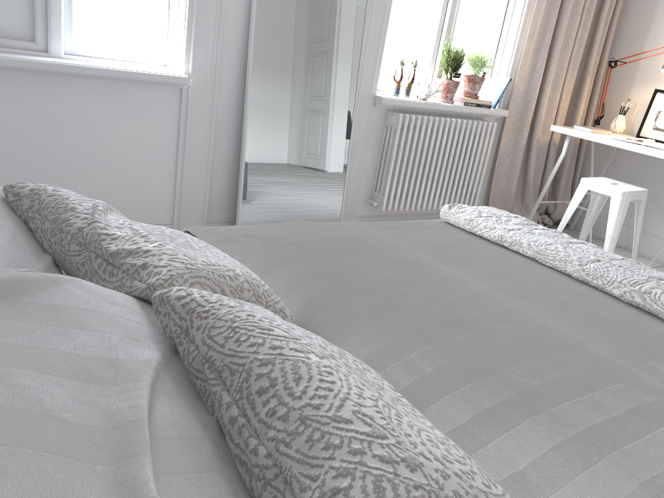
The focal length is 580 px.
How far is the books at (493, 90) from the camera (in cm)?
385.5
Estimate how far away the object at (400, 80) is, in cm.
342.2
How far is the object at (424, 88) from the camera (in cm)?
353.0
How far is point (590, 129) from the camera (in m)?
3.845
